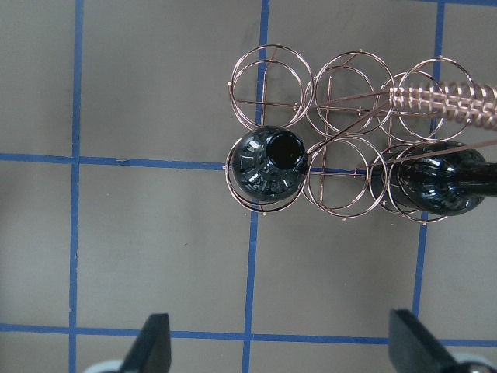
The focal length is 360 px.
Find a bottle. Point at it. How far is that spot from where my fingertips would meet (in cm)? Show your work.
Where the fingertips would meet: pixel (277, 319), depth ~ 16.0 cm
Bottle: pixel (269, 155), depth ~ 23.5 cm
Forward = object depth - fingertip depth = 23.5 - 16.0 = 7.5 cm
Right of the fingertips ~ 0.0 cm
Down from the fingertips ~ -7.9 cm
Distance = sqrt(forward**2 + right**2 + down**2) = sqrt(7.5**2 + 0.0**2 + (-7.9)**2) = 10.9 cm
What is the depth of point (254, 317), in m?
0.506
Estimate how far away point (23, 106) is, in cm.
47.3
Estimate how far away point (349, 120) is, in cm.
48.9
